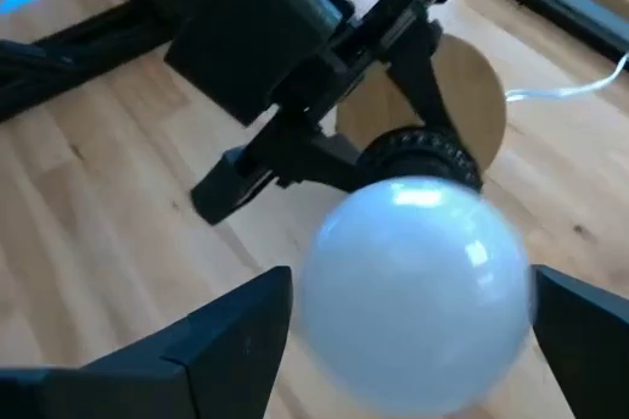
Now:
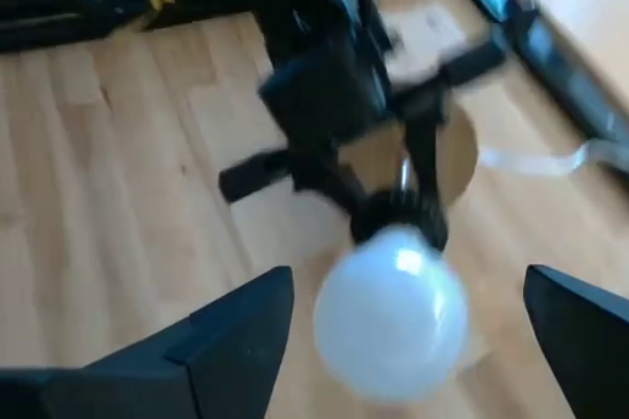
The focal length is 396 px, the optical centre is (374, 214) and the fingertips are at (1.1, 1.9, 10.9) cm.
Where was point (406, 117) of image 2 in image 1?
[387, 48]
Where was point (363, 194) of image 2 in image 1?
[357, 154]
